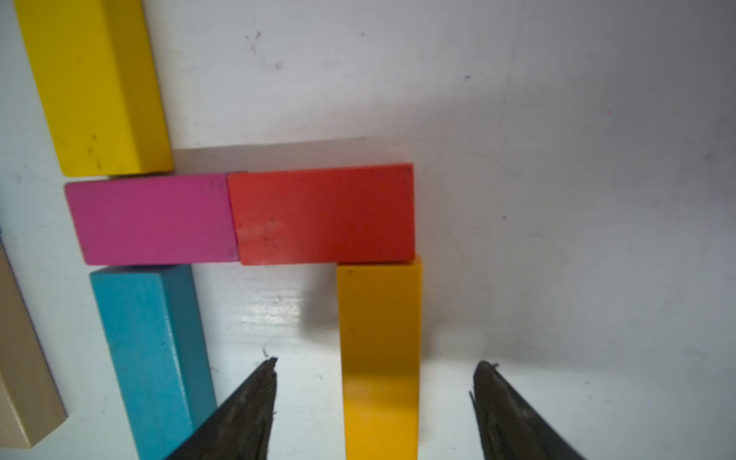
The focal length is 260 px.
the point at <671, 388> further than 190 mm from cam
No
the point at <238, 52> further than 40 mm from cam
Yes
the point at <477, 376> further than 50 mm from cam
Yes
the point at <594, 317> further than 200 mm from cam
No
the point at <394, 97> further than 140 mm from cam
No
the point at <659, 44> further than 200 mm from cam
No
